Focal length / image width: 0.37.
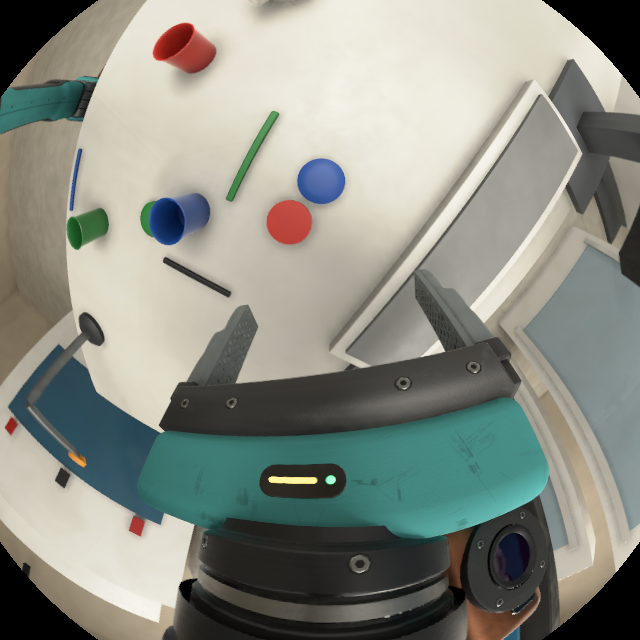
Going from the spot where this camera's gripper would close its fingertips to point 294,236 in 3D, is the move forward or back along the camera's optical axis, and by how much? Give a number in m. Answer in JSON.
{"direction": "forward", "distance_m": 0.151}

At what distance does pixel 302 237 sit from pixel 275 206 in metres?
0.06

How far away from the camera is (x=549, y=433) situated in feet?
2.12

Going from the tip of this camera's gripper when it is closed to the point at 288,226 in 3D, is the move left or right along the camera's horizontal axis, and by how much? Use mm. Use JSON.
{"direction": "left", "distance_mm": 49}

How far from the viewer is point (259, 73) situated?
0.580 ft

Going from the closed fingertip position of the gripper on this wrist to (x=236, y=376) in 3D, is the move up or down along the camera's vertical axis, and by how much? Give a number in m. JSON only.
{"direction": "down", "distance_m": 0.045}

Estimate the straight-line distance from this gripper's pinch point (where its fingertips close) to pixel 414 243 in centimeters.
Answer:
20.8

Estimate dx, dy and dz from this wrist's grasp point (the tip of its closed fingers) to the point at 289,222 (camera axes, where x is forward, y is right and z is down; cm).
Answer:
(14.0, -4.8, -11.7)

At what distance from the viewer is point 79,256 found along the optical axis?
0.32m

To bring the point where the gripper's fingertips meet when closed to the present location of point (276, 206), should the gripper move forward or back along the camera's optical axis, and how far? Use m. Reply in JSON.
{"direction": "forward", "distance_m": 0.128}

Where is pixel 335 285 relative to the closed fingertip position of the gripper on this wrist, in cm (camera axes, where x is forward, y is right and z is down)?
(20.0, 1.6, -3.9)

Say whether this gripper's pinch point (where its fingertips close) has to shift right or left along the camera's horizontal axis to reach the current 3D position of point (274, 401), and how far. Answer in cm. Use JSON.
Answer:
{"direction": "left", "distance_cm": 2.0}

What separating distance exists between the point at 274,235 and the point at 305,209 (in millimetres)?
56

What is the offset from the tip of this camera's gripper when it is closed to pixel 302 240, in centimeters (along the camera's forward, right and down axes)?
(15.4, -3.1, -9.5)

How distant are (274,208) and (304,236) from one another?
56 mm

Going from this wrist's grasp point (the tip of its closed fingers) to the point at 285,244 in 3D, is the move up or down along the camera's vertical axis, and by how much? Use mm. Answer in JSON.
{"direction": "up", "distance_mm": 94}

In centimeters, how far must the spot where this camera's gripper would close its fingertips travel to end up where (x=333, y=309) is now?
22.5

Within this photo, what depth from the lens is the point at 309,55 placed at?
6.35 inches

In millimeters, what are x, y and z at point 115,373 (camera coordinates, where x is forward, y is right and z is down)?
(546, -666, 174)

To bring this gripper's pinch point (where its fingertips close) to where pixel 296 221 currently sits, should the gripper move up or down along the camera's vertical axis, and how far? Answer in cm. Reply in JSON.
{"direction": "up", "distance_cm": 11.7}
